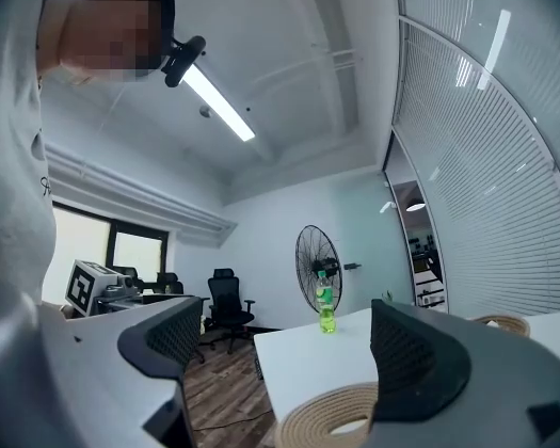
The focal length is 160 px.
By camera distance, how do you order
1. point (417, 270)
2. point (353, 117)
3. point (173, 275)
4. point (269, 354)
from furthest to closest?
point (353, 117)
point (173, 275)
point (417, 270)
point (269, 354)

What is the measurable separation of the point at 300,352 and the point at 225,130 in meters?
3.017

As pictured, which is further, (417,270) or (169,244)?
(169,244)

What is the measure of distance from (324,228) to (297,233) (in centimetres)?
44.3

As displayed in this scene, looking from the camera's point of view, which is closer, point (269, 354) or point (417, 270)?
point (269, 354)

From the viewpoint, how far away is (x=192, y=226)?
8.724 ft

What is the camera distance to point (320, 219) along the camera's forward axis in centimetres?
245.2

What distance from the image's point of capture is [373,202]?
2.166 metres

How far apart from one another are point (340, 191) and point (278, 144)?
158.3 cm

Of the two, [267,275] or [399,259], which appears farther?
[267,275]

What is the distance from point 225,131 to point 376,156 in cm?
251.9

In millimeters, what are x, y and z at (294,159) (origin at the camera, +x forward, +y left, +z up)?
(2975, -287, 1243)

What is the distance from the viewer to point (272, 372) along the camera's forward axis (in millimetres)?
321

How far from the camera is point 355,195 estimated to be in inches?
90.74

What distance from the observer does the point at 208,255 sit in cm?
292.0

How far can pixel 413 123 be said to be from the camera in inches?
38.89

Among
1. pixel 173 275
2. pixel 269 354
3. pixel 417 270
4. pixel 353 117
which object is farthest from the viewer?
pixel 353 117

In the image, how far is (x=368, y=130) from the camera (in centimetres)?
217.1

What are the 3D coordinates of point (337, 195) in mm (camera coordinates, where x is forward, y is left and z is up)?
(2427, -902, 442)

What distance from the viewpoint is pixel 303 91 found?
6.525 feet

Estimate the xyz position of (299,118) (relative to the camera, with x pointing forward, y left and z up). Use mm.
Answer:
(2489, -331, 1816)

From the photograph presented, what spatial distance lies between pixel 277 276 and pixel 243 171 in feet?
7.777

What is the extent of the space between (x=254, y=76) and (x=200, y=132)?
50.92 inches
